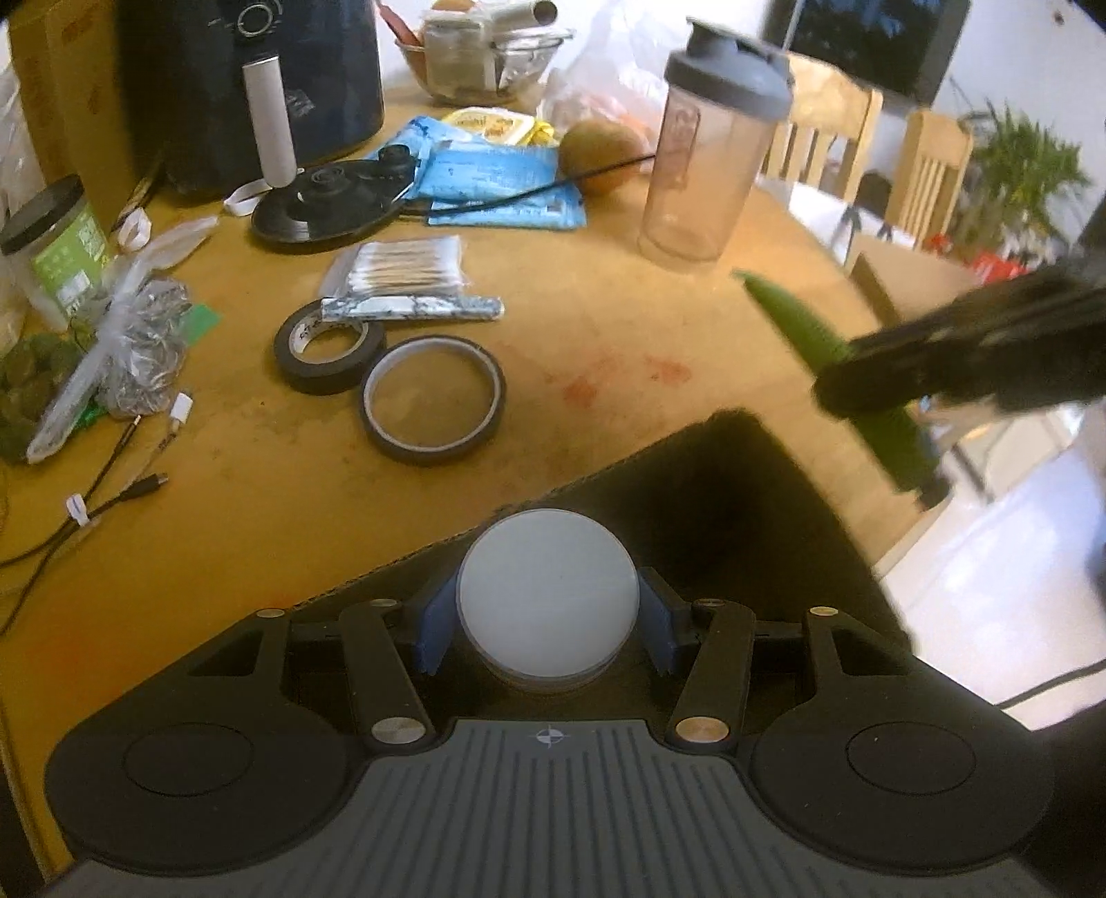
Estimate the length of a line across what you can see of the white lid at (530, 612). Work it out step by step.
Real size ≈ 4.6 cm
Edge pixels: (481, 660), (613, 534)
Size in pixels = sqrt((613 - 481)^2 + (660 - 534)^2) = 182 px
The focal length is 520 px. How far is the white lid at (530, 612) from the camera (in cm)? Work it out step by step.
Depth = focal length * real size / size in pixels = 520 * 4.6 / 182 = 13.1 cm
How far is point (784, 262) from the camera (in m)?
0.37
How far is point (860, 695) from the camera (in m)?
0.06
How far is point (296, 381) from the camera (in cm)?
26.0
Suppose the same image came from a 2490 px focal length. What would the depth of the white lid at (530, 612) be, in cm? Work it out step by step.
Depth = focal length * real size / size in pixels = 2490 * 4.6 / 182 = 62.9 cm
